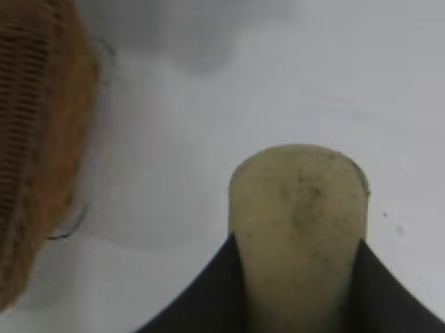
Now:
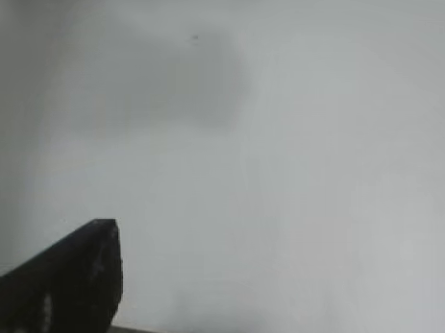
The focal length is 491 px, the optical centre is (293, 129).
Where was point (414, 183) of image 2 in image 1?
out of view
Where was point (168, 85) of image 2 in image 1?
out of view
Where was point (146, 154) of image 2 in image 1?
out of view
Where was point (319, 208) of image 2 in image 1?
out of view
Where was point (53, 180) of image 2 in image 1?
out of view
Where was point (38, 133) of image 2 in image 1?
out of view
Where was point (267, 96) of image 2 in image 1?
out of view
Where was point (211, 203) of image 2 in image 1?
out of view
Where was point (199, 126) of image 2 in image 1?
out of view
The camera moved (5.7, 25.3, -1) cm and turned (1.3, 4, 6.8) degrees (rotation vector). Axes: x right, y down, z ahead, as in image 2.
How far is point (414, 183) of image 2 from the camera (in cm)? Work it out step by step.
Match in image 1: out of view, so can't triangulate
Estimated depth ≈ 35.2 cm
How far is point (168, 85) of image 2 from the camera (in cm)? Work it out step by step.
Match in image 1: out of view, so can't triangulate
Estimated depth ≈ 34.9 cm
